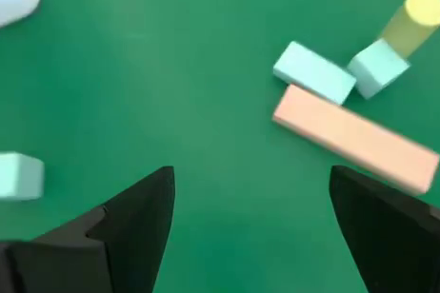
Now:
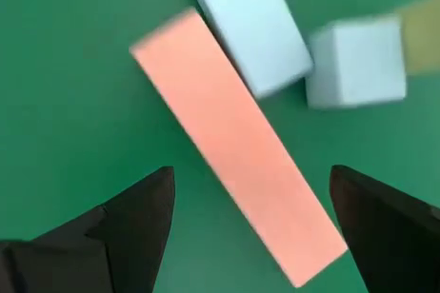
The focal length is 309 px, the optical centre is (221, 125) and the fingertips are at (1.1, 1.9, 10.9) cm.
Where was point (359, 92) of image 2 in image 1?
[386, 77]
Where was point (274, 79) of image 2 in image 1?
[343, 94]
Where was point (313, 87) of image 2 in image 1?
[363, 89]
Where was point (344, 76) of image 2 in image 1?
[374, 74]
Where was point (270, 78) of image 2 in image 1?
[341, 95]
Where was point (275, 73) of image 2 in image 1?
[341, 91]
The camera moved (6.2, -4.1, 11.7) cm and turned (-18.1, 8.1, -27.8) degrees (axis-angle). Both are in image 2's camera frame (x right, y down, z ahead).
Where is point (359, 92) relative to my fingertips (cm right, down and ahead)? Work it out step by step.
Same point in image 1: (386, 77)
Lens distortion: small
Without the rotation = (386, 77) rotated by (18.1, -8.1, 27.8) degrees = (369, 55)
Shift in y = 55 − 92 = -37 px
Pixels from centre = 55 − 125 = -70 px
Depth = (focal length × move down − pixels from centre × move ahead) / shift = (309 × (-4.1) − (-70) × 11.7) / (-37) = (-1266.9 − (-819)) / (-37) = -447.9 / (-37) = 12.1 cm
Right of the camera = (x − centre x) × depth / focal length = (359 − 221) × 12.1 / 309 = 5.4 cm
Down from the camera = (y − centre y) × depth / focal length = (92 − 125) × 12.1 / 309 = -1.3 cm
Offset = (right, down, depth) − fingertips = (5.4, -1.3, 12.1) − (1.1, 1.9, 10.9) = (4.3, -3.2, 1.2) cm
If I closed now, would that point be between the fingertips? no
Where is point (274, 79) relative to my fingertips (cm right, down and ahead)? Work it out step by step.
Same point in image 1: (343, 94)
Lens distortion: small
Without the rotation = (343, 94) rotated by (18.1, -8.1, 27.8) degrees = (325, 50)
Shift in x = 325 − 274 = 51 px
Pixels from centre = 325 − 221 = 104 px
Depth = (focal length × move right − pixels from centre × move ahead) / shift = (309 × 6.2 − 104 × 11.7) / 51 = (1915.8 − 1216.8) / 51 = 699 / 51 = 13.7 cm
Right of the camera = (x − centre x) × depth / focal length = (274 − 221) × 13.7 / 309 = 2.3 cm
Down from the camera = (y − centre y) × depth / focal length = (79 − 125) × 13.7 / 309 = -2.0 cm
Offset = (right, down, depth) − fingertips = (2.3, -2.0, 13.7) − (1.1, 1.9, 10.9) = (1.2, -3.9, 2.8) cm
If I closed now, would that point be between the fingertips? no
